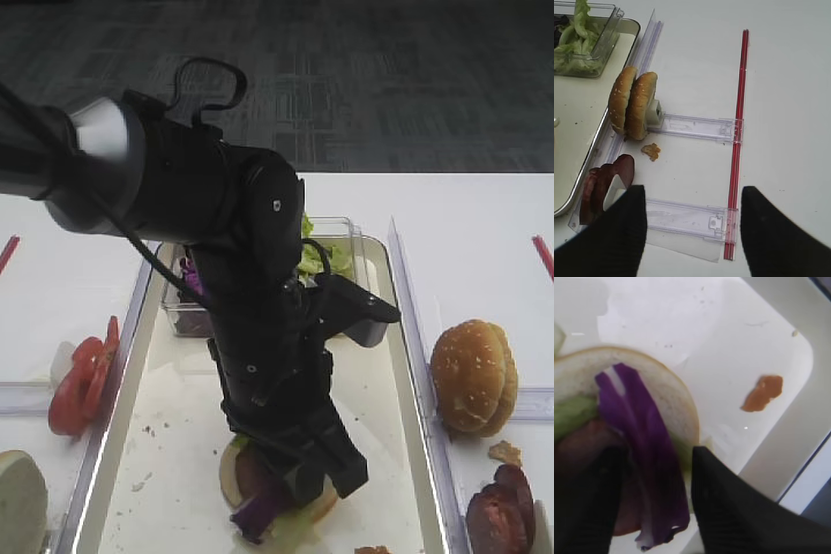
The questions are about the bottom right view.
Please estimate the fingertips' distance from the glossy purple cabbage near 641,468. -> About 0.013 m.
